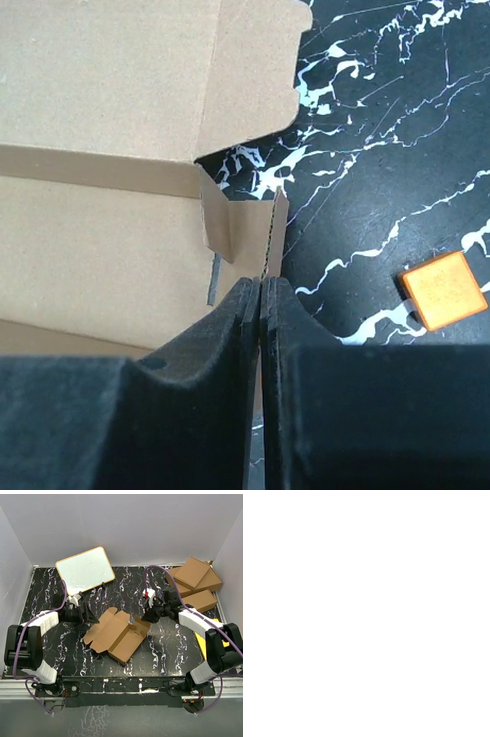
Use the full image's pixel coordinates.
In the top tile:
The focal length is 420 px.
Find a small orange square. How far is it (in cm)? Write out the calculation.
Location: (443, 289)
Endpoints: (429, 261), (458, 320)
Size in the image = sqrt((458 - 429)**2 + (320 - 261)**2) = 66 px
True size ~ 2.9 cm
Distance = focal length * true size / size in the image = 420 * 2.9 / 66 = 18.5 cm
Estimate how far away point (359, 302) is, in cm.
22.2
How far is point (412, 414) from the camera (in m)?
0.035
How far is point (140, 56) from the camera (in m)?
0.204
